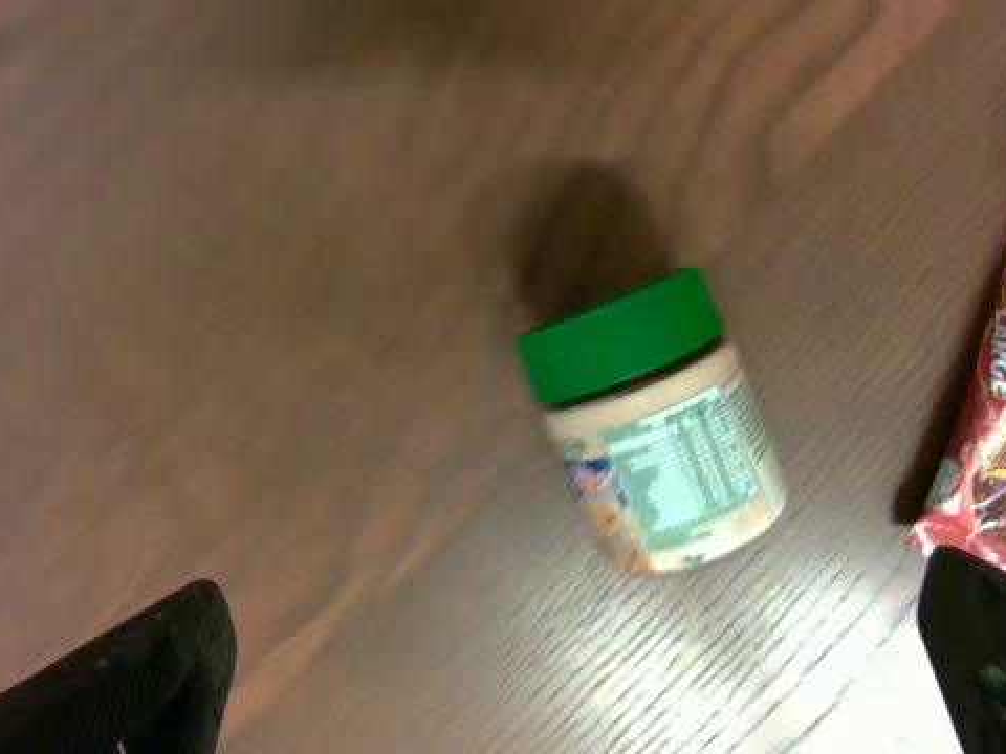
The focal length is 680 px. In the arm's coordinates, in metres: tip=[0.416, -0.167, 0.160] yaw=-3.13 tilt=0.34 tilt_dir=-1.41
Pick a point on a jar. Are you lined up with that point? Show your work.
Jar: pixel (636, 378)
Where the gripper would land: (579, 457)
Offset right in the picture ≈ 0.015 m
Offset up in the picture ≈ 0.024 m
Picture right, in the arm's axes = (cos(yaw), sin(yaw)) = (cos(-3.13), sin(-3.13)) = (-1.000, -0.012)
Picture up, in the arm's axes = (-sin(yaw), cos(yaw)) = (0.012, -1.000)
Move = offset right × picture right + offset up × picture up = 0.015 × (-1.000, -0.012) + 0.024 × (0.012, -1.000) = (-0.015, -0.024) m
New position = tip + move = (0.416, -0.167) + (-0.015, -0.024) = (0.401, -0.191) m
Distance to move = √((-0.015)² + (-0.024)²) = 0.028 m
Lined up (within 0.02 m)? 0.028 ≥ 0.02, so no
